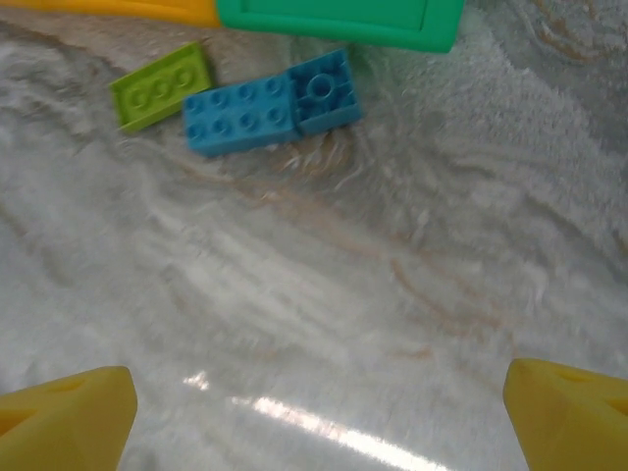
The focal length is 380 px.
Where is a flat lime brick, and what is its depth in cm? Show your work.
Pixel: (162, 86)
Edges: (115, 112), (209, 64)
Apparent size = √((209 - 115)² + (112 - 64)²) = 106 px
Actual size ≈ 6.7 cm
Distance = focal length · actual size / apparent size = 380 · 6.7 / 106 = 24.0 cm
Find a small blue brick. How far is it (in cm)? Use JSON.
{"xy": [324, 93], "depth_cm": 20.0}
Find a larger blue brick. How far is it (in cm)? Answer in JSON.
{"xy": [238, 116], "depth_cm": 20.6}
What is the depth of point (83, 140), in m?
0.257
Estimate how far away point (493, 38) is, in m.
0.197
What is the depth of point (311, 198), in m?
0.216
